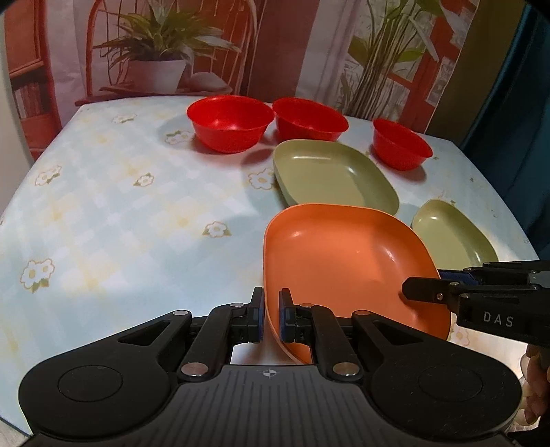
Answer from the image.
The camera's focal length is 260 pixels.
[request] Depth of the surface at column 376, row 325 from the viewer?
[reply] 82 millimetres
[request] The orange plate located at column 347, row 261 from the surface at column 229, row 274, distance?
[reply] 103 millimetres
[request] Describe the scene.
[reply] A black gripper reaches over a table with a pale, flower-patterned covering, close to an orange dish. Green dishes and red bowls sit further back. Behind the table are chairs and potted plants.
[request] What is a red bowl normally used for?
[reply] Holding food.
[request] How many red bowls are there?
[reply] There are three red bowls.
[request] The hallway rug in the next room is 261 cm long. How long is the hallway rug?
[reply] The hallway rug is 261 cm long.
